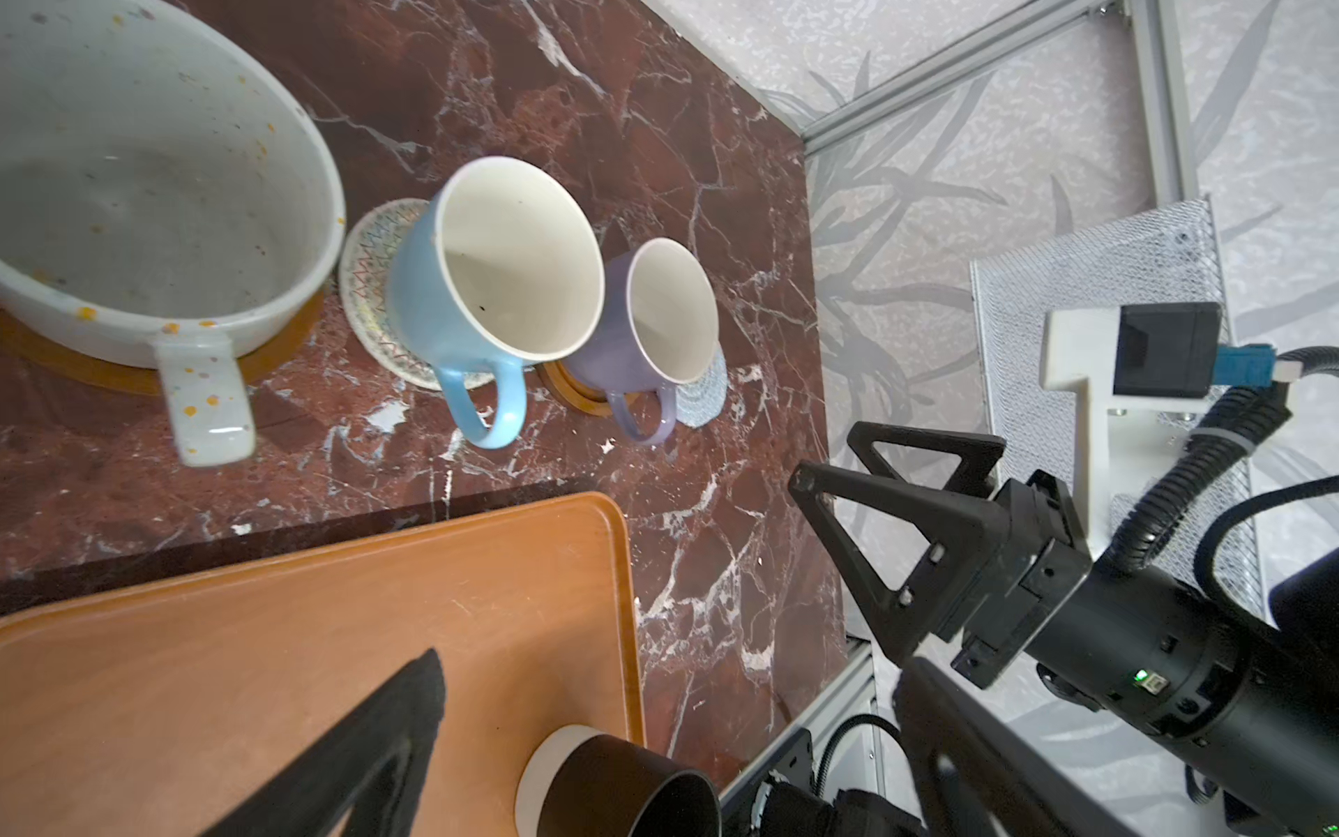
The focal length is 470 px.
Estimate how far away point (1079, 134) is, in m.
0.538
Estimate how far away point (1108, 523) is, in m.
0.178
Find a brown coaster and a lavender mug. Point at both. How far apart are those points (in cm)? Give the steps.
Brown coaster: at (127, 379), depth ≈ 18.7 cm
Lavender mug: at (616, 364), depth ≈ 30.2 cm
Difference in the image plane ≈ 18.3 cm
Depth difference = 30.2 − 18.7 = 11.5 cm
Total distance = √(difference in the image plane² + depth difference²) = √(18.3² + 11.5²) = 21.6 cm
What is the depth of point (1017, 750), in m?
0.068
